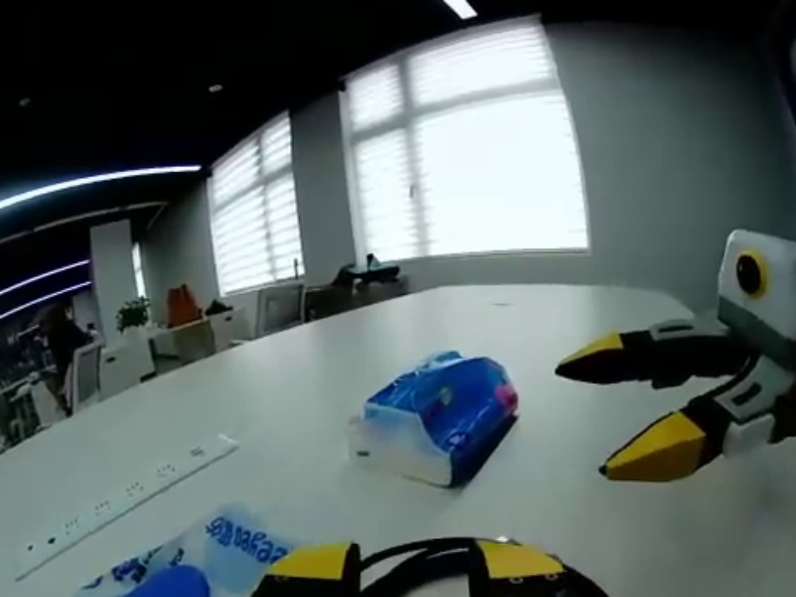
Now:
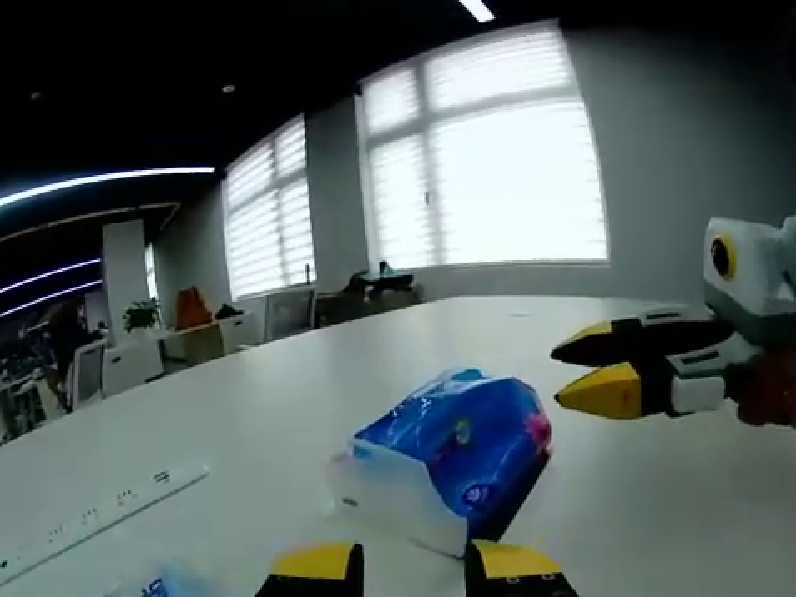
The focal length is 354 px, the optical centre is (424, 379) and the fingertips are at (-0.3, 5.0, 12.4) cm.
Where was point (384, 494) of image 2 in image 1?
[389, 444]
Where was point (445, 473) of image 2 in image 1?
[434, 424]
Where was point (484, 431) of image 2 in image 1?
[462, 395]
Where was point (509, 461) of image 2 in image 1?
[483, 418]
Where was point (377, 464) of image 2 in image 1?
[383, 422]
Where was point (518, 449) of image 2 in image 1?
[490, 410]
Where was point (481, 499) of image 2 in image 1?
[461, 442]
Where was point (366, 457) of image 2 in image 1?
[374, 417]
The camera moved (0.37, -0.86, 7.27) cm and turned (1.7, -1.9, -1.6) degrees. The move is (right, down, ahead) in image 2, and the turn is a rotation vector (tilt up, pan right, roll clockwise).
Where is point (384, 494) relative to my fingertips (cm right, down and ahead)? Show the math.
In image 1: (389, 444)
Lens distortion: too large to triangulate
Estimated depth ≈ 18.7 cm
Right of the camera ≈ -2.2 cm
Down from the camera ≈ 6.3 cm
From the fingertips = (right, down, depth) − fingertips = (-2.2, 6.3, 18.7) − (-0.3, 5.0, 12.4) = (-1.9, 1.3, 6.3) cm
Would the fingertips close on that exact spot? no
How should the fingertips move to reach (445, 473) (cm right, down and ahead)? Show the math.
In image 1: (434, 424)
Lens distortion: small
Without the rotation = (434, 424) rotated by (-1.7, 1.9, 1.6) degrees = (444, 435)
Parallax in y = 435 − 473 = -38 px
Pixels from centre = 435 − 379 = 56 px
Depth = (focal length × move down − pixels from centre × move ahead) / parallax = (354 × (-0.86) − 56 × 7.27) / (-38) = (-304.44 − 407.12) / (-38) = -711.56 / (-38) = 18.7 cm
Right of the camera ≈ 1.2 cm
Down from the camera ≈ 5.1 cm
From the fingertips = (right, down, depth) − fingertips = (1.2, 5.1, 18.7) − (-0.3, 5.0, 12.4) = (1.5, 0.1, 6.3) cm
Would the fingertips close on that exact spot? no
